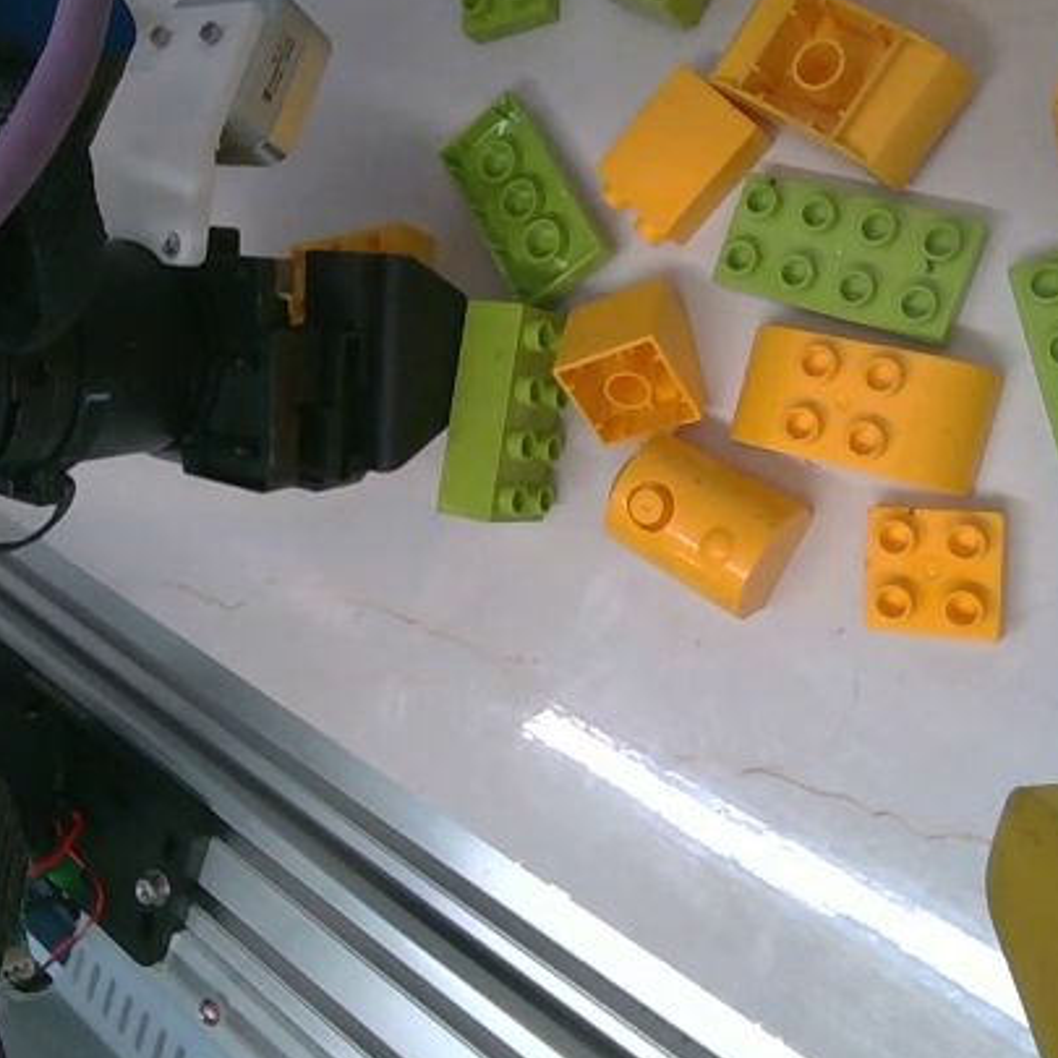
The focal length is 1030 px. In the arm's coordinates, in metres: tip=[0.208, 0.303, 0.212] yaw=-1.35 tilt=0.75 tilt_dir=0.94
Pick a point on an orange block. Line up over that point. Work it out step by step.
Orange block: at (936, 557)
Going straight down, the gripper lands at: (900, 641)
Gap right in the image ≈ 0.009 m
Gap up in the image ≈ 0.021 m
Image right, in the arm's axes = (cos(yaw), sin(yaw)) = (cos(-1.35), sin(-1.35)) = (0.219, -0.976)
Image up, in the arm's axes = (-sin(yaw), cos(yaw)) = (0.976, 0.219)
Move = gap right × image right + gap up × image up = 0.009 × (0.219, -0.976) + 0.021 × (0.976, 0.219) = (0.022, -0.004) m
Goal = tip + move = (0.208, 0.303) + (0.022, -0.004) = (0.230, 0.299) m
Length of the move = √(0.022² + (-0.004)²) = 0.022 m
Lined up to begin with (within 0.02 m)? 0.022 ≥ 0.02, so no
